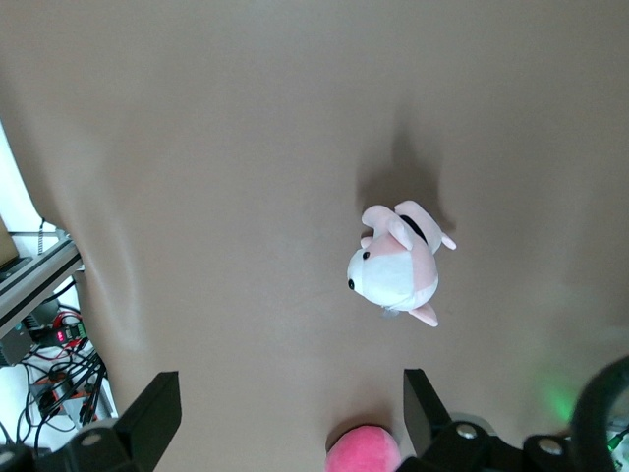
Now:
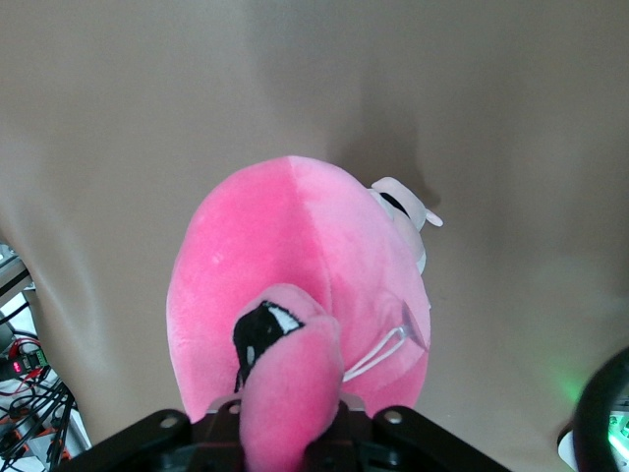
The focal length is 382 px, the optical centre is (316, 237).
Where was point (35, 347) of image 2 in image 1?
[77, 320]
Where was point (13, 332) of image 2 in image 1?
[58, 306]
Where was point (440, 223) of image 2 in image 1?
[454, 246]
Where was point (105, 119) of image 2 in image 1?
[162, 128]
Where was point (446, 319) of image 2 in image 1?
[450, 331]
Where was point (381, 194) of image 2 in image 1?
[402, 217]
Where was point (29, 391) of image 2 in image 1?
[68, 358]
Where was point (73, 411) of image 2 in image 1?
[104, 380]
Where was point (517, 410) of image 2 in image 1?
[507, 419]
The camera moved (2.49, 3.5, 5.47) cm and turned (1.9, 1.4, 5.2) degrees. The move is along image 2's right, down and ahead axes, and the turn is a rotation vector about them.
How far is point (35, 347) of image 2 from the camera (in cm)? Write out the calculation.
In image 1: (77, 320)
Lens distortion: small
With the camera's turn undone = (77, 320) rotated by (-1.9, -1.4, -5.2) degrees = (71, 357)
Parallax in x = 71 - 35 = 36 px
Pixels from centre = 71 - 316 = -245 px
Depth = (focal length × move right - pixels from centre × move ahead) / parallax = (382 × 2.49 - (-245) × 5.47) / 36 = (951.18 - (-1340.15)) / 36 = 2291.33 / 36 = 63.6 cm
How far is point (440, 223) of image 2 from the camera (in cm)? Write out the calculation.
In image 1: (454, 246)
Lens distortion: small
With the camera's turn undone = (454, 246) rotated by (-1.9, -1.4, -5.2) degrees = (444, 247)
Parallax in y = 247 - 223 = 24 px
Pixels from centre = 247 - 237 = 10 px
Depth = (focal length × move down - pixels from centre × move ahead) / parallax = (382 × 3.5 - 10 × 5.47) / 24 = (1337 - 54.7) / 24 = 1282.3 / 24 = 53.4 cm
